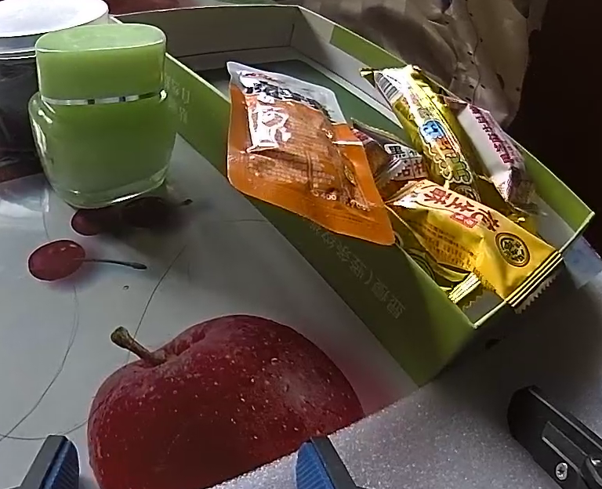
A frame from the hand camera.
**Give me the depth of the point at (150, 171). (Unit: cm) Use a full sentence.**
From the lens, the point at (150, 171) is about 17.9 cm away.

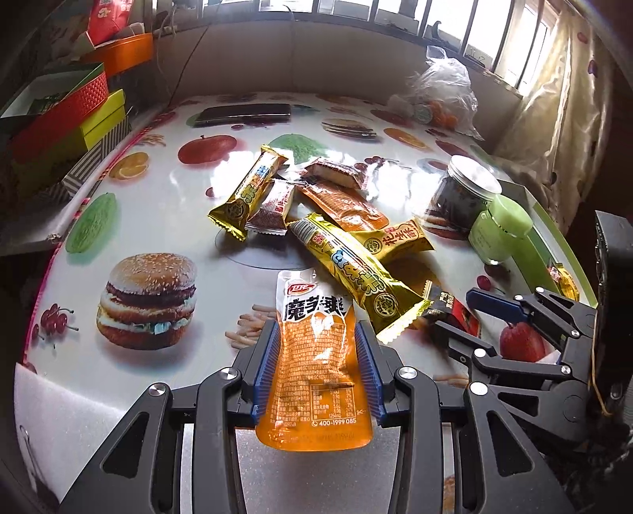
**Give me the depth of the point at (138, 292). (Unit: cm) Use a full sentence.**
From the lens, the point at (138, 292) is about 15.3 cm away.

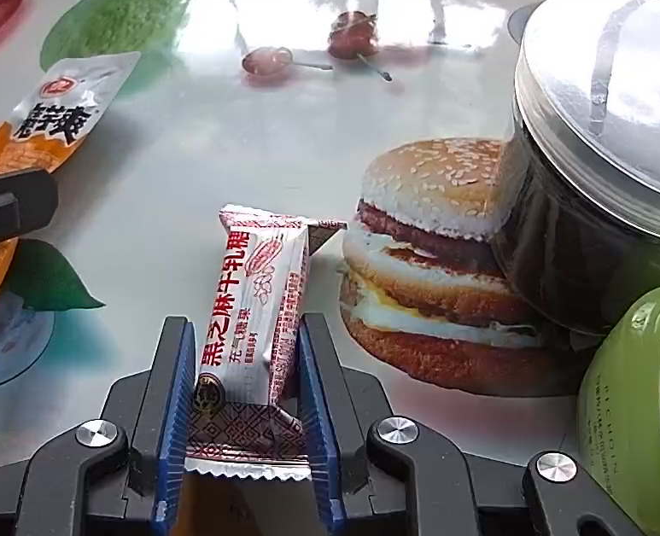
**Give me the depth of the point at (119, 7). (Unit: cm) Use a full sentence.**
From the lens, the point at (119, 7) is about 21.7 cm away.

